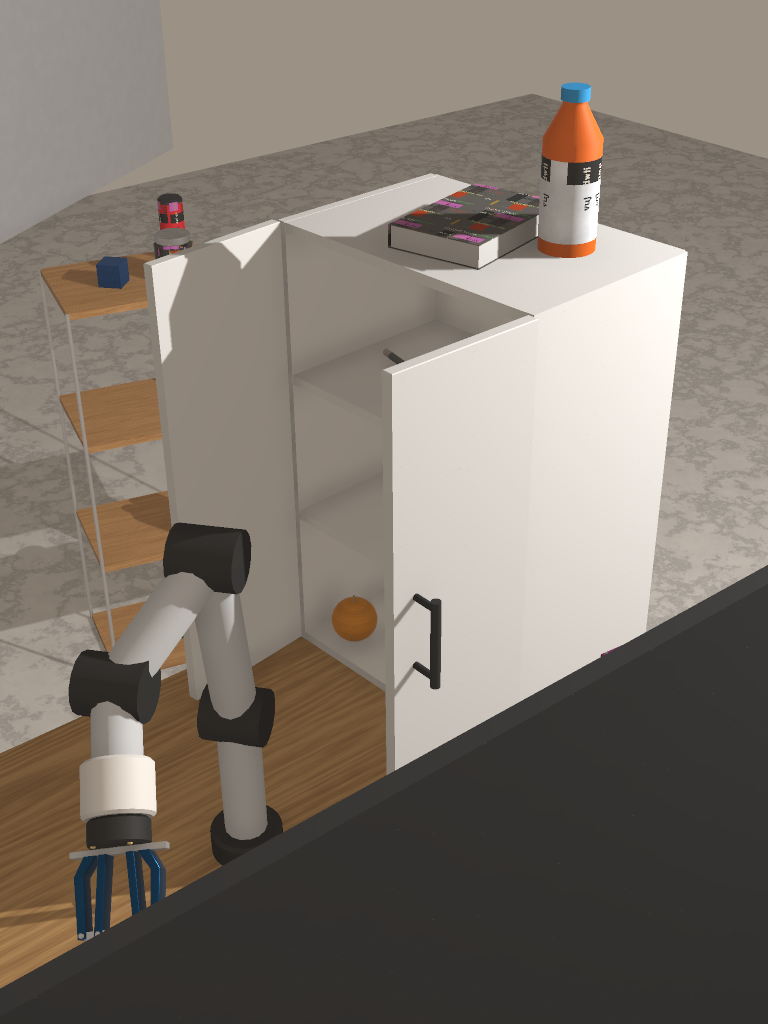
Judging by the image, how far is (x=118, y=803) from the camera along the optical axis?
1.190 metres

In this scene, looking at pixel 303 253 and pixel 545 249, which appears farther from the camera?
pixel 303 253

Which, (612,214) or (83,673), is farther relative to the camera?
(612,214)

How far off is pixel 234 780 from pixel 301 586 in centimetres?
42.1

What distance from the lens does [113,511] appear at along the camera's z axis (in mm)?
3213

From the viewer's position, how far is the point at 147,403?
302.5cm

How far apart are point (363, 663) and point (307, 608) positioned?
11.3 centimetres

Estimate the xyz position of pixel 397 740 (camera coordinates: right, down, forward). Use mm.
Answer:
(14, 240, 1428)

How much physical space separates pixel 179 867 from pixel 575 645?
522mm

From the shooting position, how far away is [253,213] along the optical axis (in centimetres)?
599.9

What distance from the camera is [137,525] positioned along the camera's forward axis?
10.360 ft

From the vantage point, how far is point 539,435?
1.397m

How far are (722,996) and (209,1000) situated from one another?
829 mm

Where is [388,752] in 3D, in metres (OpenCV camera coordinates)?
(0.005, 0.256, 1.444)

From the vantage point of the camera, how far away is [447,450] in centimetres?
129.7

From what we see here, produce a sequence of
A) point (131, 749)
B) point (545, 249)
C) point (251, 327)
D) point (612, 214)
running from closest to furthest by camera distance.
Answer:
1. point (131, 749)
2. point (545, 249)
3. point (251, 327)
4. point (612, 214)

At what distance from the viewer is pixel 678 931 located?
1.436 metres

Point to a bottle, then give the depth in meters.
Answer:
[570, 177], 1.403 meters
